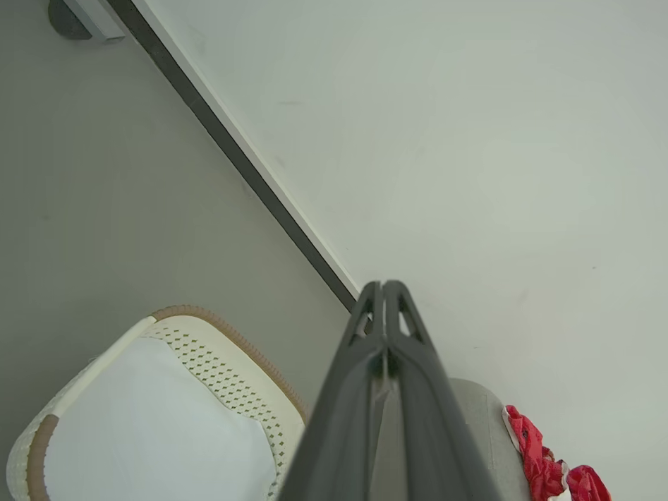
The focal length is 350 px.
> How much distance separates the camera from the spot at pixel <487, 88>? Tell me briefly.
Approximately 0.582 metres.
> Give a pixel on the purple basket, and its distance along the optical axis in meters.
I'd need a view that shows the purple basket, and this one doesn't.
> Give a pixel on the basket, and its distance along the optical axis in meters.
<219, 361>, 0.472 metres
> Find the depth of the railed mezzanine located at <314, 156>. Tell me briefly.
I can't spot any railed mezzanine.
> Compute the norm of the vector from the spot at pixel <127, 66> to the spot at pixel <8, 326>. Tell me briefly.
Approximately 0.488 metres.
